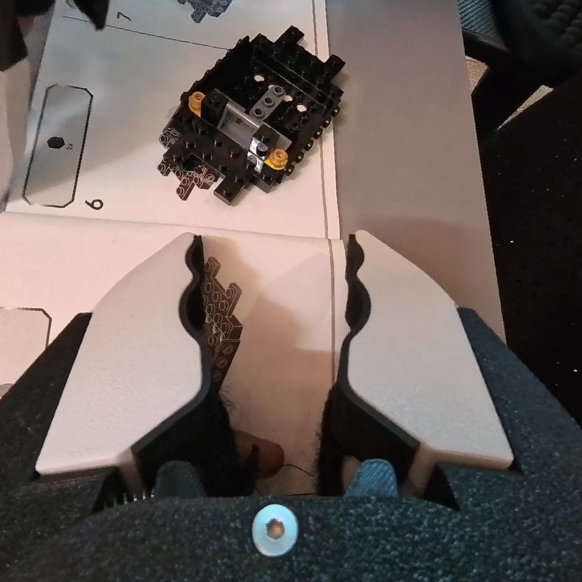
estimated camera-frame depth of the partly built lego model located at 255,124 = 148 millimeters
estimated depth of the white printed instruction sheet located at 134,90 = 157 millimeters
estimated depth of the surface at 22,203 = 134 millimeters
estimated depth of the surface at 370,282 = 102 millimeters
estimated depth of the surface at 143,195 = 148 millimeters
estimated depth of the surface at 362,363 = 80 millimeters
